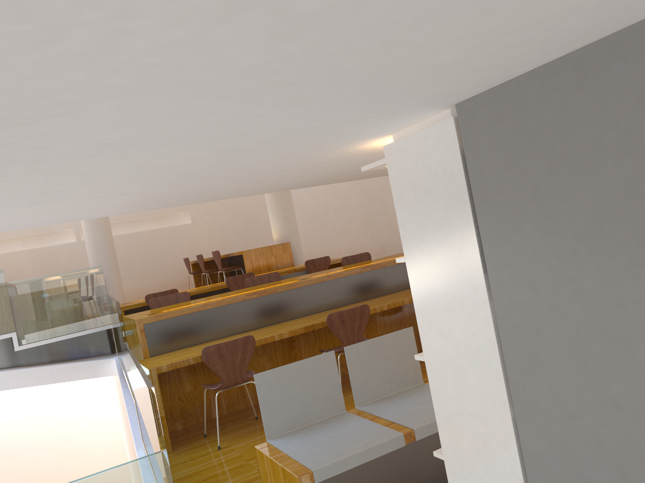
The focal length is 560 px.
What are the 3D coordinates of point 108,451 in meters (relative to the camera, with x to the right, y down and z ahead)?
(-4.00, 3.93, 10.42)

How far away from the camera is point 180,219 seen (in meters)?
11.6

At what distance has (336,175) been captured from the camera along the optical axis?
2702 mm

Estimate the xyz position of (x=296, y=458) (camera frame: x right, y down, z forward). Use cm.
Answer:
(-11, 95, 244)

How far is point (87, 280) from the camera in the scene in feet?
23.3

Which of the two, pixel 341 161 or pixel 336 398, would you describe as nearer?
pixel 341 161

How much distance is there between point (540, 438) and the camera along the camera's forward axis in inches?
56.0

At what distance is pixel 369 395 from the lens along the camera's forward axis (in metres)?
3.02

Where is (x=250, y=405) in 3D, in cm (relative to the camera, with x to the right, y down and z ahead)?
(-60, 137, 466)

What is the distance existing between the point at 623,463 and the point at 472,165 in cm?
78

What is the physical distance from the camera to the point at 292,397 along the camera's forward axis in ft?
9.26

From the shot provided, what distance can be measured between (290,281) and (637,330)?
4.26m

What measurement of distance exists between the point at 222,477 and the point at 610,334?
2671 millimetres

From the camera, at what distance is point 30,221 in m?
2.19

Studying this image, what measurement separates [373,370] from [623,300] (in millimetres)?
2009

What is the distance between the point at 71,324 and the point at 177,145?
252 inches

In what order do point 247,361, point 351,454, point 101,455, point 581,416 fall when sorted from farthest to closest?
point 101,455, point 247,361, point 351,454, point 581,416

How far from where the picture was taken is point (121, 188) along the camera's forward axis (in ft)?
5.93

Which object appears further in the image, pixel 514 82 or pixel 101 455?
pixel 101 455

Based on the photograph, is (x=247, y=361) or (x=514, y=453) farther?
(x=247, y=361)

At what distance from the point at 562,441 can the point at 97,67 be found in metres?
1.30

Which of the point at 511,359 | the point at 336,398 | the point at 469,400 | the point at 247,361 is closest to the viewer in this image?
the point at 511,359

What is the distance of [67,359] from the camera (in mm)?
7109
